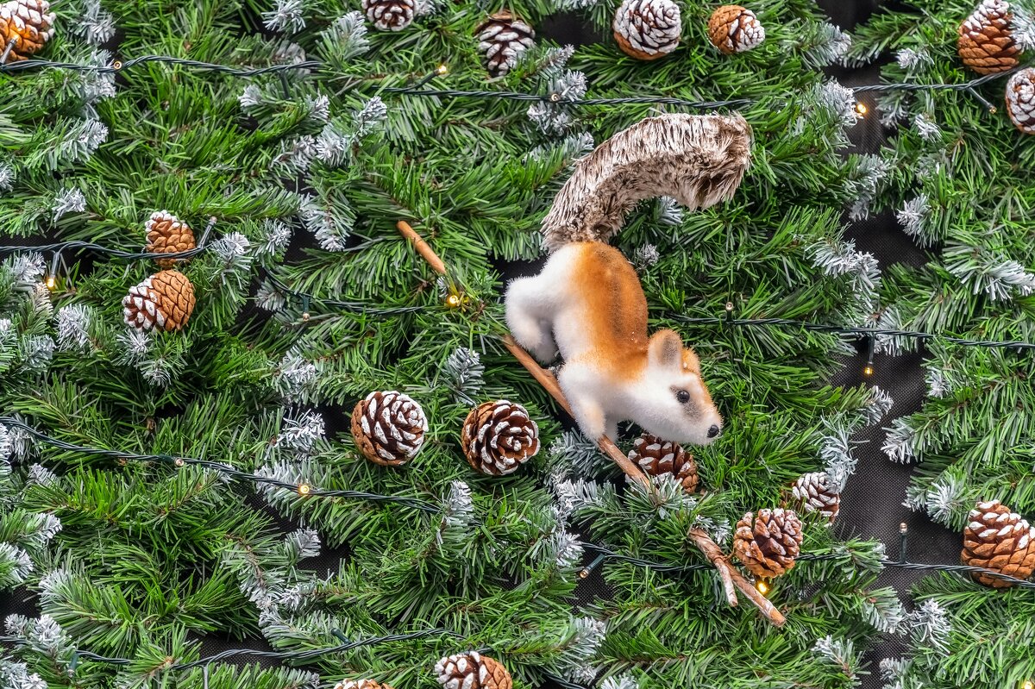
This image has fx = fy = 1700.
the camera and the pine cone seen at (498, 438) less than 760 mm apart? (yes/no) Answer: no
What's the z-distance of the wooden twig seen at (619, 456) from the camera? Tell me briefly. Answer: The wooden twig seen at (619, 456) is at a depth of 1191 mm.
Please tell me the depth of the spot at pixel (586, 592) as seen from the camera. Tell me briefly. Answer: The spot at pixel (586, 592) appears at a camera distance of 1215 mm.
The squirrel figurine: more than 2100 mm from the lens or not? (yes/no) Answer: no
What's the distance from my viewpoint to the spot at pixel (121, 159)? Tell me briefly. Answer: Seen from the camera, the spot at pixel (121, 159) lies at a depth of 1260 mm.
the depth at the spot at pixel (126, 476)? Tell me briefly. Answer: Looking through the camera, the spot at pixel (126, 476) is about 1198 mm away.
